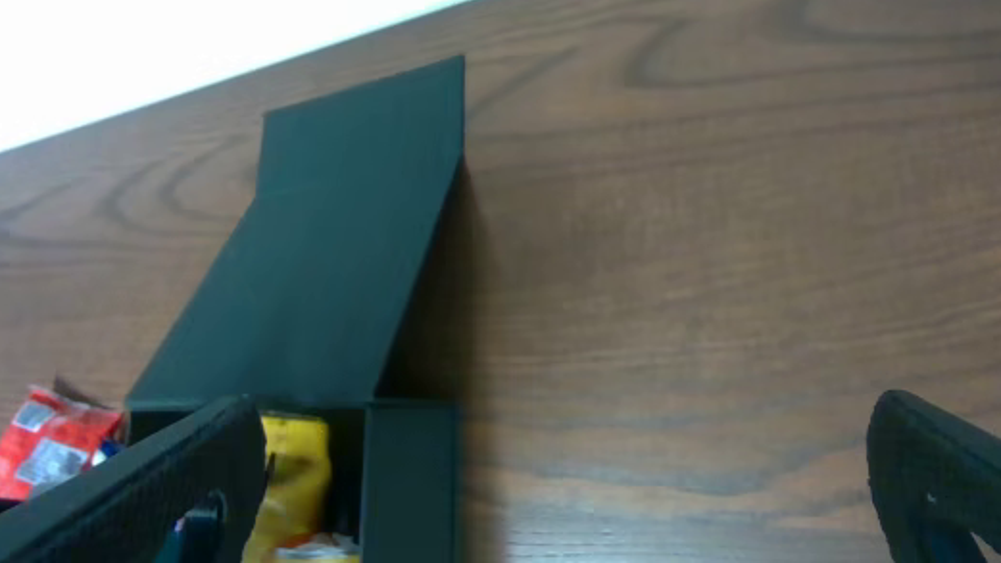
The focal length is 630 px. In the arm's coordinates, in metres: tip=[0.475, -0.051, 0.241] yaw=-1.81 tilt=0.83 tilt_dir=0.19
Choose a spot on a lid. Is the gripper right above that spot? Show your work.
Lid: pixel (283, 333)
Going straight down, the gripper lands at: (768, 423)
Error right in the picture ≈ -0.270 m
Error up in the picture ≈ 0.049 m
Picture right, in the arm's axes = (cos(yaw), sin(yaw)) = (cos(-1.81), sin(-1.81)) = (-0.237, -0.972)
Picture up, in the arm's axes = (-sin(yaw), cos(yaw)) = (0.972, -0.237)
Move = error right × picture right + error up × picture up = -0.270 × (-0.237, -0.972) + 0.049 × (0.972, -0.237) = (0.112, 0.251) m
Goal = tip + move = (0.475, -0.051) + (0.112, 0.251) = (0.587, 0.200) m
Length of the move = √(0.112² + 0.251²) = 0.275 m
Lined up (within 0.02 m)? 0.275 ≥ 0.02, so no
